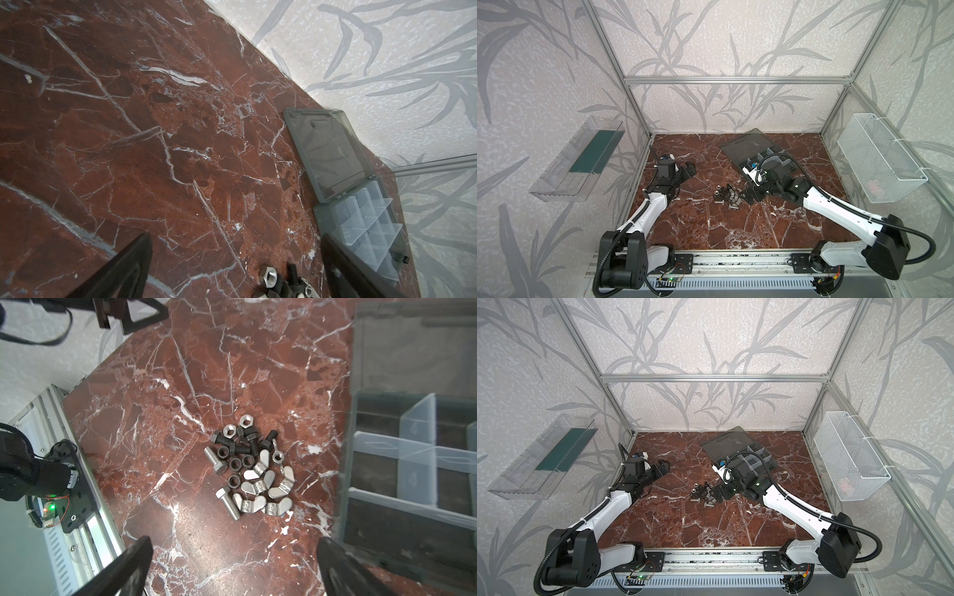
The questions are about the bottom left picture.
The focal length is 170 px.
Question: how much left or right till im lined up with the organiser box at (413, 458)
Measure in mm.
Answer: 217 millimeters right.

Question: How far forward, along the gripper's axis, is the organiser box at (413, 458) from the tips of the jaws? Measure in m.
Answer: About 0.109 meters along the axis.

